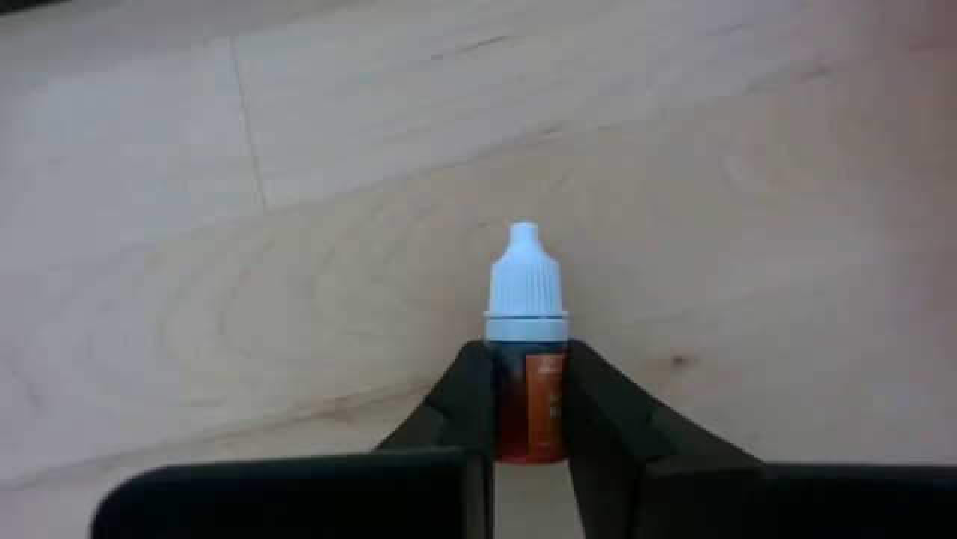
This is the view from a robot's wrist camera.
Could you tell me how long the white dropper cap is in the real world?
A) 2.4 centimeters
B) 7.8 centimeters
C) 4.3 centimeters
A
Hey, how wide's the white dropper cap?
1.3 centimeters.
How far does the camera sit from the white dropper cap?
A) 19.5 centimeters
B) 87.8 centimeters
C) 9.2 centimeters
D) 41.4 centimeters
C
